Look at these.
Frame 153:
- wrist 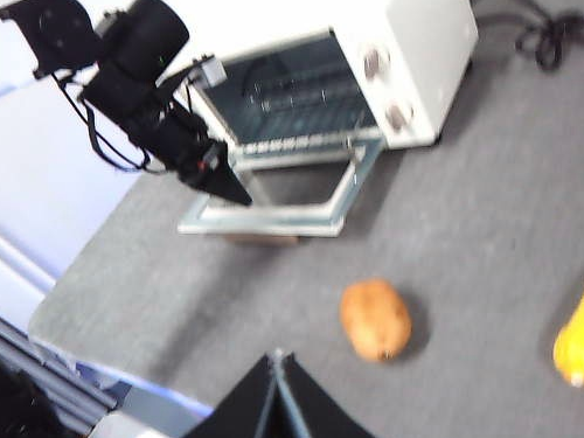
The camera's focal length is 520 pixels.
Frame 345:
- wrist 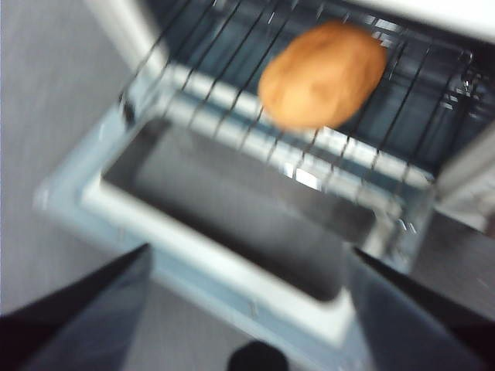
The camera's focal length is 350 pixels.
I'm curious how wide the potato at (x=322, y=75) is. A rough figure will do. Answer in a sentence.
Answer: The real-world width of the potato at (x=322, y=75) is close to 83 millimeters.
